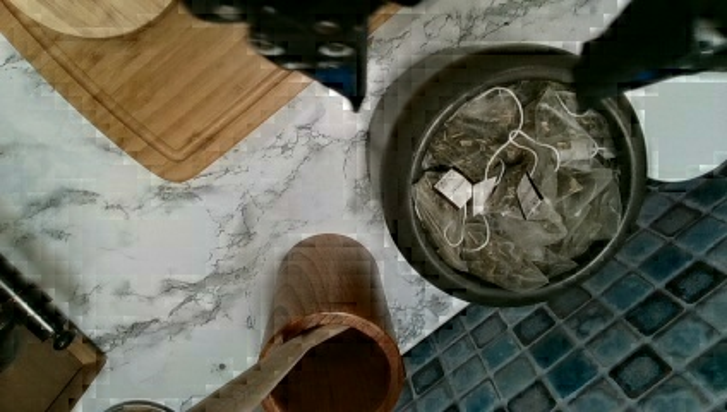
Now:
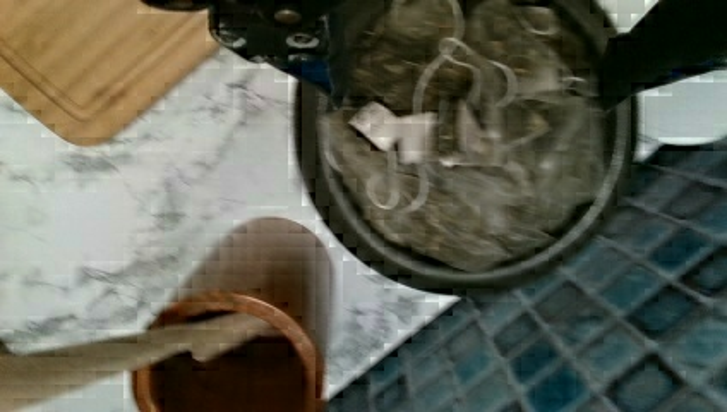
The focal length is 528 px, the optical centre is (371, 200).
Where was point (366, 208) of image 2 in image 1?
[440, 246]
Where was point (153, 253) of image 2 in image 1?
[228, 265]
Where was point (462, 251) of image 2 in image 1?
[512, 277]
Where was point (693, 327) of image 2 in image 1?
[676, 324]
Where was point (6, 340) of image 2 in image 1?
[97, 342]
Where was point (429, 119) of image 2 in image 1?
[493, 182]
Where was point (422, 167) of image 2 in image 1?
[486, 216]
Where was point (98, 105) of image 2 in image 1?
[190, 147]
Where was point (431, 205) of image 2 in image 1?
[490, 243]
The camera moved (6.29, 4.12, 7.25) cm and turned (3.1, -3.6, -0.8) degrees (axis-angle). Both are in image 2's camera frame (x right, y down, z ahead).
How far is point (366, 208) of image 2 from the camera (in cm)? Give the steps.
In image 1: (440, 246)
Lens distortion: small
Without the rotation = (440, 246) rotated by (-3.1, 3.6, 0.8) degrees = (474, 277)
Shift in x = 474 - 366 = 108 px
Pixels from centre = 474 - 371 = 103 px
Depth = (focal length × move right - pixels from centre × move ahead) / shift = (528 × 6.29 - 103 × 7.25) / 108 = (3321.12 - 746.75) / 108 = 2574.37 / 108 = 23.8 cm
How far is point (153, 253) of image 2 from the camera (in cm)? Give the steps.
In image 1: (228, 265)
Lens distortion: small
Without the rotation = (228, 265) rotated by (-3.1, 3.6, 0.8) degrees = (261, 291)
Shift in x = 261 - 153 = 108 px
Pixels from centre = 261 - 371 = -110 px
Depth = (focal length × move right - pixels from centre × move ahead) / shift = (528 × 6.29 - (-110) × 7.25) / 108 = (3321.12 - (-797.5)) / 108 = 4118.62 / 108 = 38.1 cm
